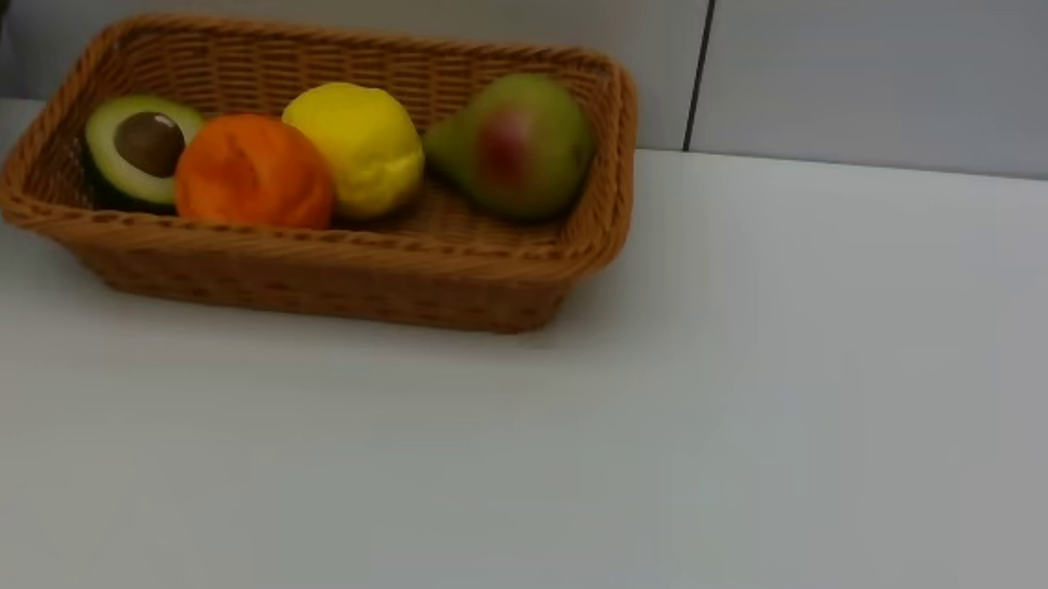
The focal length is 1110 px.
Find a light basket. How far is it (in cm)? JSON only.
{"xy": [325, 271], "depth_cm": 49.4}
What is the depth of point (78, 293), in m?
0.551
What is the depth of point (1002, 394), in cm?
50.8
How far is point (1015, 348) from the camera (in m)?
0.530
